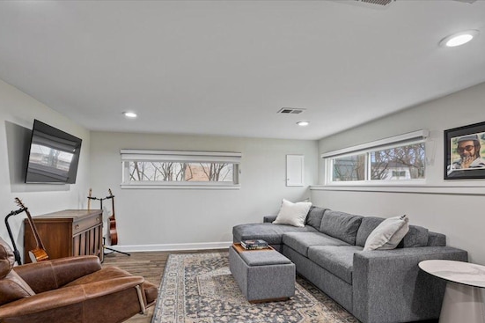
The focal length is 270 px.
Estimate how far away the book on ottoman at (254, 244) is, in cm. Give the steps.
Opposite edges: (240, 244), (268, 244)
Physical span ≈ 34.4 cm
Apparent span = 268 − 240 = 28 px
Distance = focal length × physical span ÷ apparent span = 270 × 34.4 ÷ 28 = 331.7 cm
